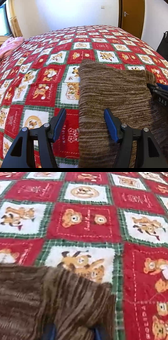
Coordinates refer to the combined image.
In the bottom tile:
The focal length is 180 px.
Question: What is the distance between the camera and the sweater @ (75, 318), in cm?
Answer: 10.5 cm

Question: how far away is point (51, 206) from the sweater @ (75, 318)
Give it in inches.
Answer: 6.9 in

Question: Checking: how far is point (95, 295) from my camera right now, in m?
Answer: 0.120 m

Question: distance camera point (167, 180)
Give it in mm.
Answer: 414 mm

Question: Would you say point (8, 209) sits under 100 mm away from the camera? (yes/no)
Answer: No

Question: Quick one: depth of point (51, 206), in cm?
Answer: 23.8 cm

